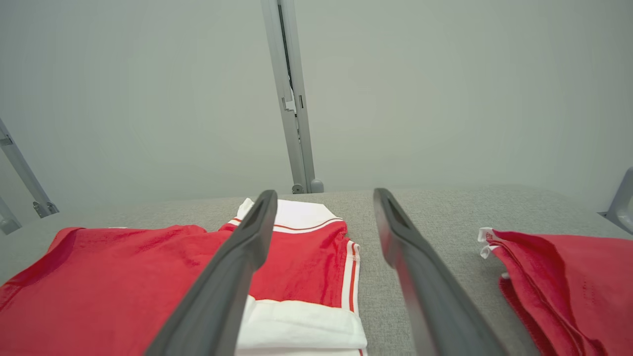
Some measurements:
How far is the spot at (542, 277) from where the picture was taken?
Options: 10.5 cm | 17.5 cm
17.5 cm
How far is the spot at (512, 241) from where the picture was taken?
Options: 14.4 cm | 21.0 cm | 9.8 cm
21.0 cm
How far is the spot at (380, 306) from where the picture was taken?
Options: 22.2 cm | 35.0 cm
22.2 cm
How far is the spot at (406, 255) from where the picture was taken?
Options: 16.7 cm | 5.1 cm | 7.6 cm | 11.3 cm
7.6 cm
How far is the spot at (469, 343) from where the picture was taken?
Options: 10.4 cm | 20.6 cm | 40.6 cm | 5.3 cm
5.3 cm
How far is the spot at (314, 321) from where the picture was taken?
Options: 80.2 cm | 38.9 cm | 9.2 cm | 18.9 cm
18.9 cm
